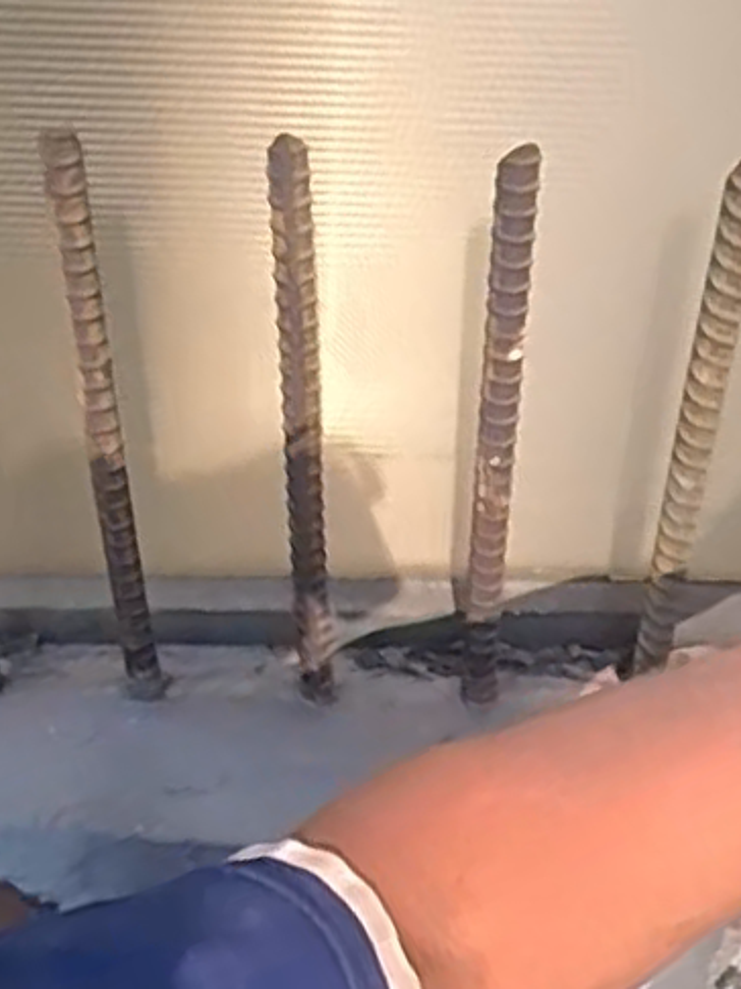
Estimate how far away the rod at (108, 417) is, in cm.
62.3
